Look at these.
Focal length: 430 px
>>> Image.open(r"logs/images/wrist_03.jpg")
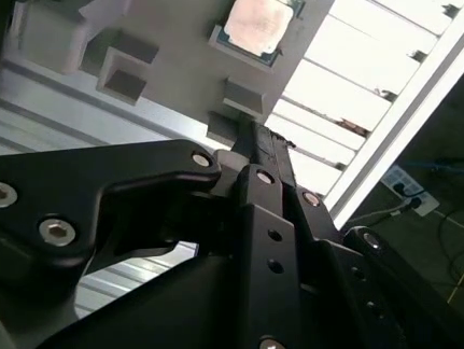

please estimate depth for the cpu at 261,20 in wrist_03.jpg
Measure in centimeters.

31.6 centimeters

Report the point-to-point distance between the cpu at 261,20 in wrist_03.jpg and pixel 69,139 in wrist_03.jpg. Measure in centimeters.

21.3 centimeters

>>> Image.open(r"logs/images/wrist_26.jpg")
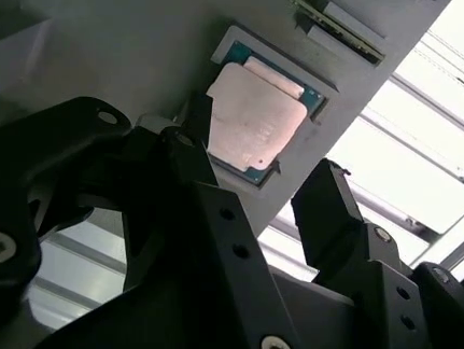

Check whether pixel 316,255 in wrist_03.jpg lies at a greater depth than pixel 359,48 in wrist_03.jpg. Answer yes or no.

No

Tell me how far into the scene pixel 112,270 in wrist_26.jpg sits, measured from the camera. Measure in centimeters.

26.4 centimeters

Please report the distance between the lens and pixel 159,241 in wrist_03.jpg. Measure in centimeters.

10.7 centimeters

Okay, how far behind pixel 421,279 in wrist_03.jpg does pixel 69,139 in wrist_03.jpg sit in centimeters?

29.4 centimeters

